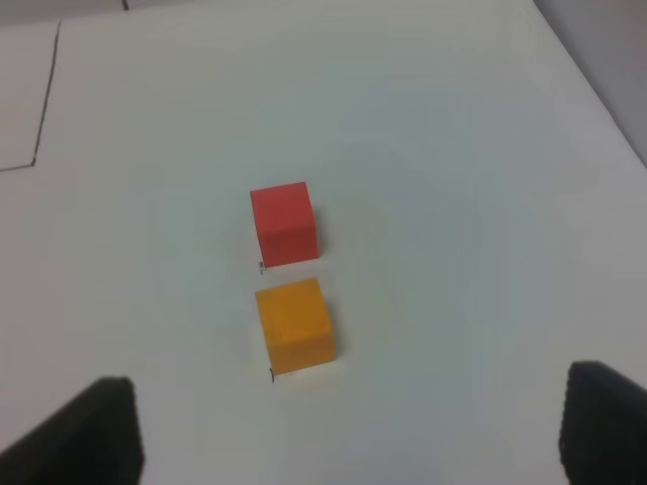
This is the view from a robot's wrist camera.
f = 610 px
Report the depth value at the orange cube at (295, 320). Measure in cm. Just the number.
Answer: 37.4
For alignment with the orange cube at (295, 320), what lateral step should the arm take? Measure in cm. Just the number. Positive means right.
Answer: -1.4
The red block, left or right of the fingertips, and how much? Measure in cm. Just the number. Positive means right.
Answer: -2.2
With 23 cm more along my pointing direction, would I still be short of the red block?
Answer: Yes.
